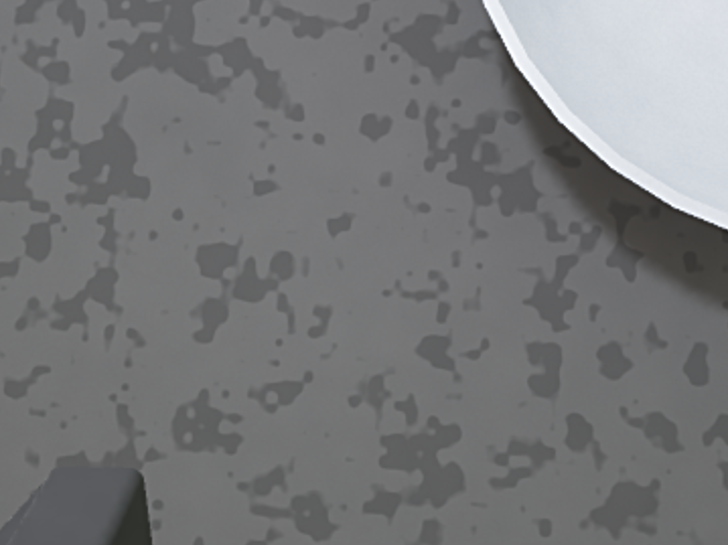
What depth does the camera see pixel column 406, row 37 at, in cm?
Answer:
26.7 centimeters
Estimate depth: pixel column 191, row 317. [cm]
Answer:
26.6 centimeters
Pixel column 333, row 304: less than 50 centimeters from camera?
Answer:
yes
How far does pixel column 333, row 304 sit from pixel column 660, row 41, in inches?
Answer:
4.0 inches
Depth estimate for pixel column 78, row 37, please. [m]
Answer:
0.280 meters
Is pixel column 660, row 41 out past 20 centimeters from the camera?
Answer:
yes
